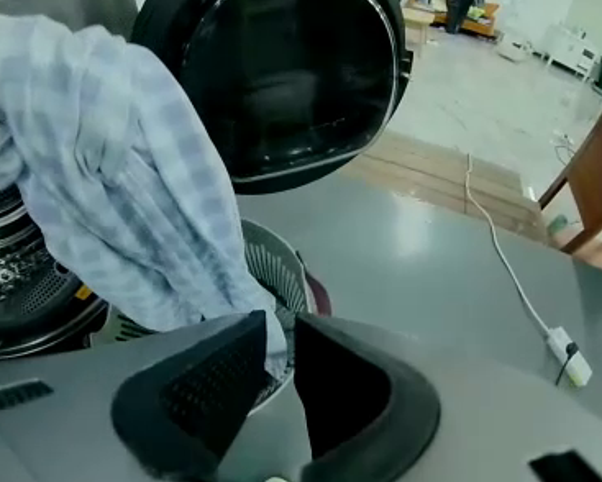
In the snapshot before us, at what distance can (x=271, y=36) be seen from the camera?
24.0 centimetres

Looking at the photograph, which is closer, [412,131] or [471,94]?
[412,131]

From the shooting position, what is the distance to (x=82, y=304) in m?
0.35

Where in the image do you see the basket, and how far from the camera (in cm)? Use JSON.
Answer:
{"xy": [274, 264], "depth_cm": 47.2}

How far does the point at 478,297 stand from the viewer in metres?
0.60

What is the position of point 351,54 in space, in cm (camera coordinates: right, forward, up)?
(8.1, 30.0, 27.2)

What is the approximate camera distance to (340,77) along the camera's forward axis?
12.92 inches

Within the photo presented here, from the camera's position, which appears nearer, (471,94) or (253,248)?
(253,248)

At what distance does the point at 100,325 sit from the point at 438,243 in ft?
2.74

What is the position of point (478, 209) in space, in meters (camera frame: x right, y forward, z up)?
(0.721, 0.892, 0.105)

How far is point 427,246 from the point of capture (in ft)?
2.27

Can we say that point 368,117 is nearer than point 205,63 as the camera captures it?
No

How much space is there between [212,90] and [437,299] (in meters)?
0.67

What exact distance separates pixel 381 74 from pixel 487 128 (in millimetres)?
1857

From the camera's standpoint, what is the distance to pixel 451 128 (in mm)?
1498

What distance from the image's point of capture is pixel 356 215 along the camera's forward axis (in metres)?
0.76

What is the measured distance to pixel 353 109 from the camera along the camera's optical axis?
0.39 meters

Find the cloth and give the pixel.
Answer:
(104,174)

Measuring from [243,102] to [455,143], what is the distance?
1593 mm
